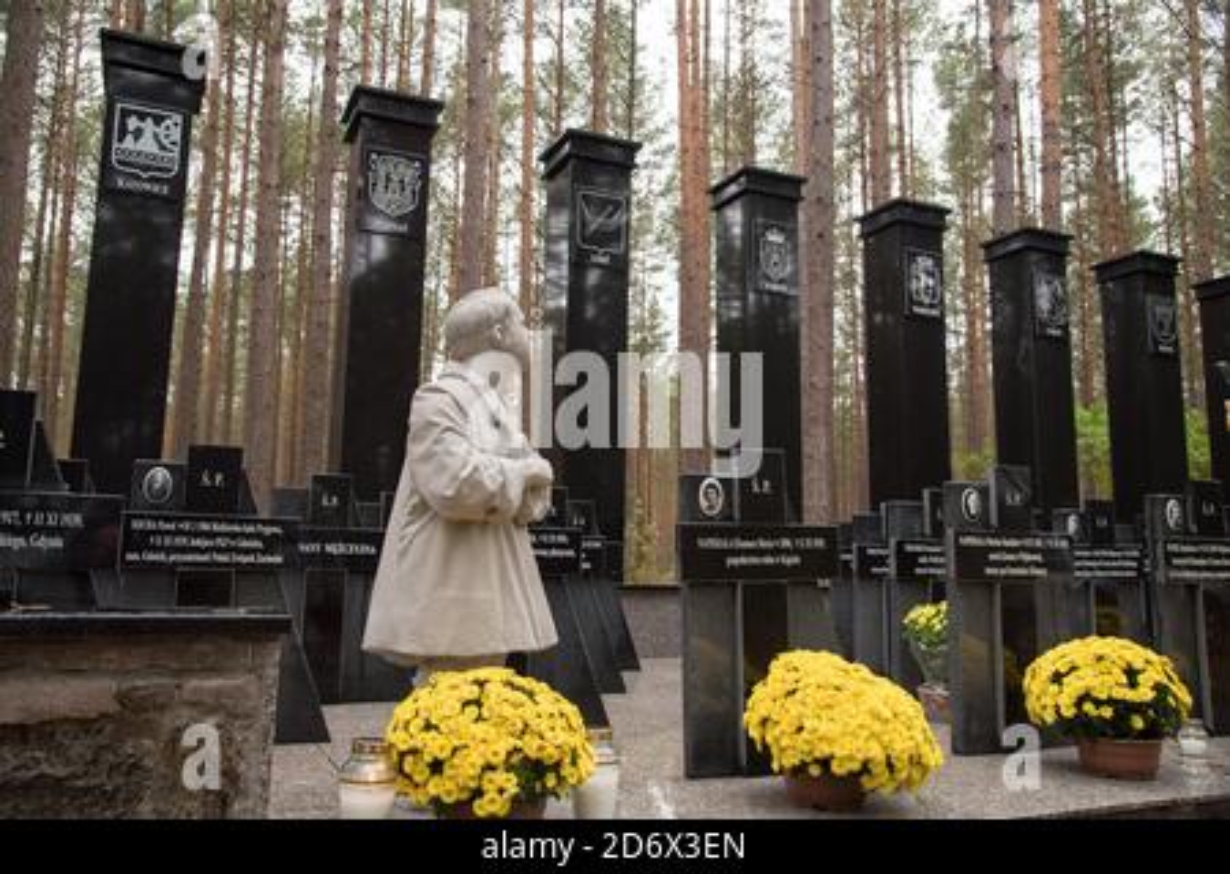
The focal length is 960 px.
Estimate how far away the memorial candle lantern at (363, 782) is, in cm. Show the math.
Edge pixels: (366, 736), (366, 818)
Real size ~ 28.3 cm
Apparent size = 818 - 736 = 82 px
Depth = focal length * real size / apparent size = 960 * 28.3 / 82 = 331.3 cm
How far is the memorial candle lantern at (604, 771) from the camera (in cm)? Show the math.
Edge pixels: (602, 727), (592, 819)
Real size ~ 33.6 cm
Apparent size = sqrt((602 - 592)**2 + (819 - 727)**2) = 93 px
Depth = focal length * real size / apparent size = 960 * 33.6 / 93 = 346.8 cm
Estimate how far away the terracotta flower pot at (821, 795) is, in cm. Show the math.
Edge pixels: (786, 790), (866, 796)
Real size ~ 33.7 cm
Apparent size = sqrt((866 - 786)**2 + (796 - 790)**2) = 80 px
Depth = focal length * real size / apparent size = 960 * 33.7 / 80 = 404.4 cm
